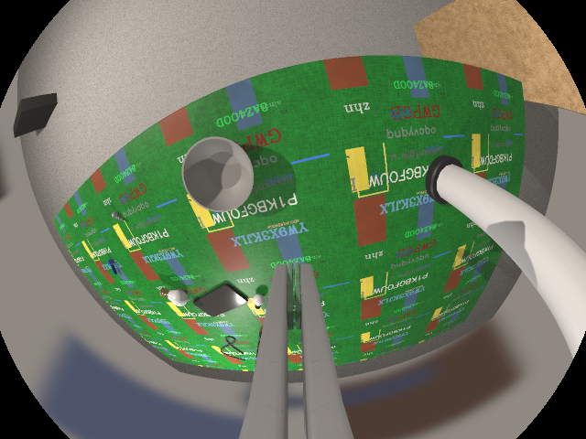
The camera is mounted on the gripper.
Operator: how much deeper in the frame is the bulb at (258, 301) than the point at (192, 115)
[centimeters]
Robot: Roughly 15.3 cm.
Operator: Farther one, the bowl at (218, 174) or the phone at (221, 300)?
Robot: The phone.
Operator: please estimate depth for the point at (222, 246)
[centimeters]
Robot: Roughly 35.4 cm.
